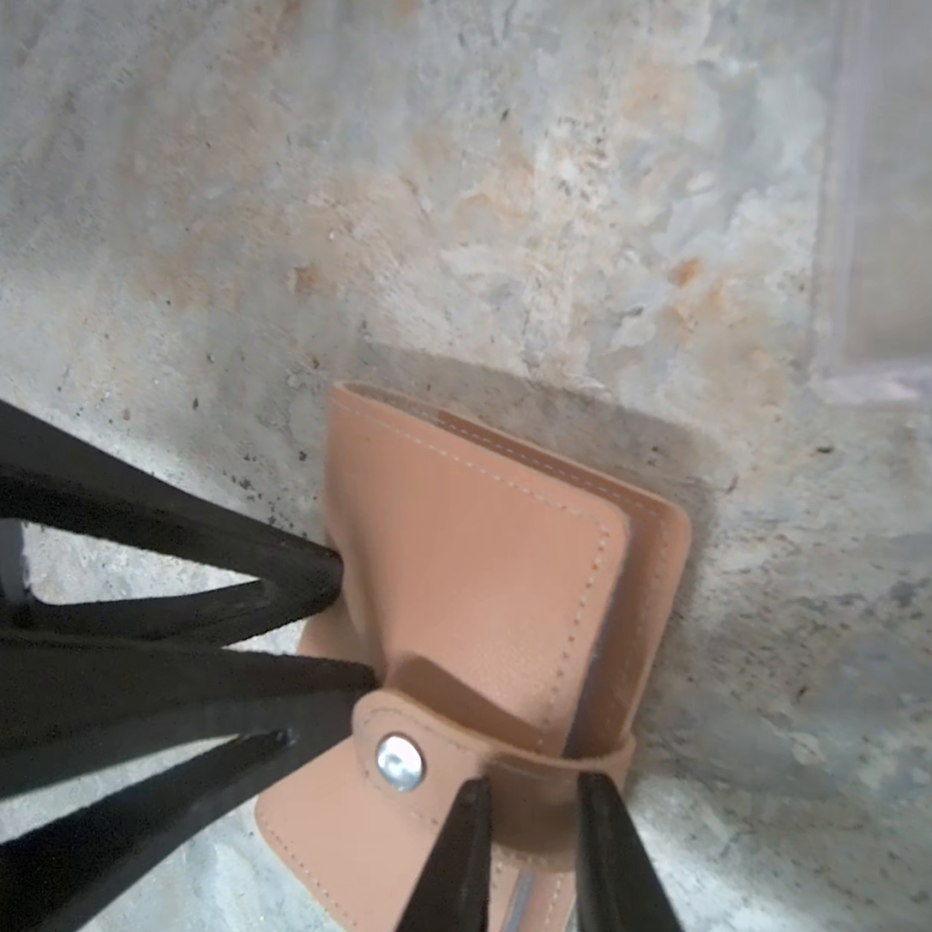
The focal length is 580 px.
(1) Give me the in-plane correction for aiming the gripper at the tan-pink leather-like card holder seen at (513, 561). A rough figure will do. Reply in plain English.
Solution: Move 0 inches left and 1 inch up to align with the tan-pink leather-like card holder.
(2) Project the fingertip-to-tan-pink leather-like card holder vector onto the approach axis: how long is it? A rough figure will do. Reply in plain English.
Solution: Roughly 1 inch.
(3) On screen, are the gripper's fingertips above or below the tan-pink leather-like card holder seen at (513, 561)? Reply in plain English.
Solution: The gripper's fingertips appear below the tan-pink leather-like card holder seen at (513, 561) in the frame.
